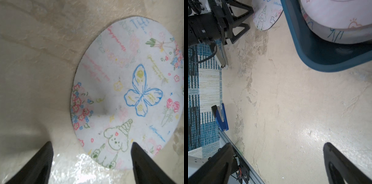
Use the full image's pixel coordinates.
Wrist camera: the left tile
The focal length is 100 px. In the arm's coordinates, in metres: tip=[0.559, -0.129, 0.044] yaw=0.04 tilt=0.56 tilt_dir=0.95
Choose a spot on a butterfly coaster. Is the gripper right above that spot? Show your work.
Butterfly coaster: pixel (127, 95)
Where the gripper would land: (91, 140)
Offset right in the picture: about 0.044 m
Offset up in the picture: about 0.044 m
Picture right, in the arm's axes = (cos(yaw), sin(yaw)) = (cos(0.04), sin(0.04)) = (0.999, 0.040)
Picture up, in the arm's axes = (-sin(yaw), cos(yaw)) = (-0.040, 0.999)
Move = offset right * picture right + offset up * picture up = 0.044 * (0.999, 0.040) + 0.044 * (-0.040, 0.999) = (0.042, 0.046) m
New position = tip + move = (0.559, -0.129) + (0.042, 0.046) = (0.601, -0.083) m
Distance to move = sqrt(0.042^2 + 0.046^2) = 0.062 m
Lined up (within 0.02 m)? 0.062 >= 0.02, so no
